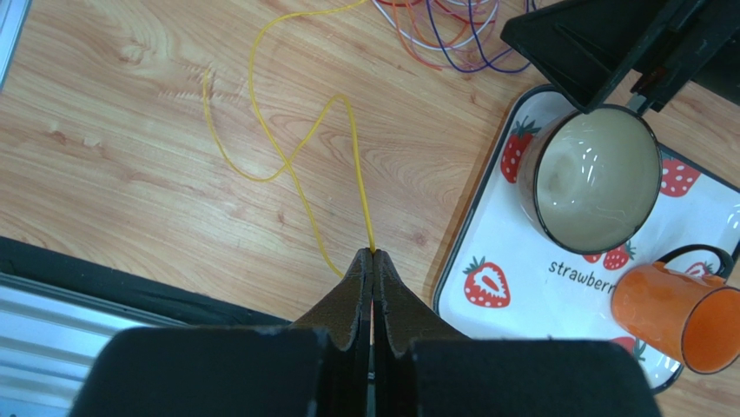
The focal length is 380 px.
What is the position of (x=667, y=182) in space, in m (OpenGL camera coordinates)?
(0.327, 0.034, -0.416)

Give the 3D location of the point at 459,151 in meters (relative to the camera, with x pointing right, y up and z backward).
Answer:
(0.079, 0.057, -0.358)

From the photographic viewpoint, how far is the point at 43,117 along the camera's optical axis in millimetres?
277

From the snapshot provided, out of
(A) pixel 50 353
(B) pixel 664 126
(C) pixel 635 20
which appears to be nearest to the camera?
(C) pixel 635 20

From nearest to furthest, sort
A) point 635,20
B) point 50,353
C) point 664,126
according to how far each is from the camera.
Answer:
point 635,20 < point 50,353 < point 664,126

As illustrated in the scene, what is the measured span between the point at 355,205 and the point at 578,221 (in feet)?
0.71

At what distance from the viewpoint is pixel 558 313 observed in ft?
1.36

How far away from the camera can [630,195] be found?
344 millimetres

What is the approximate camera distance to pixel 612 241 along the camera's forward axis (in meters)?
0.34

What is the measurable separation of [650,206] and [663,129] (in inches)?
5.15

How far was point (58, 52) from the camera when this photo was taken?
0.27 metres

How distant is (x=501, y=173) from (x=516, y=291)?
0.420 ft

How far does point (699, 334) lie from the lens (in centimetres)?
39.1

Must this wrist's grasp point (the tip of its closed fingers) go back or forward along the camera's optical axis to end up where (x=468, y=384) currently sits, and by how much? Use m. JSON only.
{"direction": "back", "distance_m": 0.119}

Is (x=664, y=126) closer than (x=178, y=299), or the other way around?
(x=178, y=299)

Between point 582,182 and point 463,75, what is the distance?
6.26 inches

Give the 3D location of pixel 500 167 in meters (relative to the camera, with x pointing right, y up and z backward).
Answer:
(0.121, 0.043, -0.365)

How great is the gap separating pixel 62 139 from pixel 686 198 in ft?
2.02

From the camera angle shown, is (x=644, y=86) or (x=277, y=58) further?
(x=277, y=58)

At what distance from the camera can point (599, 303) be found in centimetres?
42.5

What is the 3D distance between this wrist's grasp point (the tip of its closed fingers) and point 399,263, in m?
0.22

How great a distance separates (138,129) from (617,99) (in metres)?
0.45

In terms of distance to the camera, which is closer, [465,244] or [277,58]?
[277,58]

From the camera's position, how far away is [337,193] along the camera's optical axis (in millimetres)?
338

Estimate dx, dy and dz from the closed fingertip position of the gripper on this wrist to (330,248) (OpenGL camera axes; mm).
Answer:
(-41, -16, -196)

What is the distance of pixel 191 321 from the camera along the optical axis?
0.33 m

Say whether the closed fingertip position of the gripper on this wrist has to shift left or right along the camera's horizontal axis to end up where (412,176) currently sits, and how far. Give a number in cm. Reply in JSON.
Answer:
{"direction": "right", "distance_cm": 3.5}
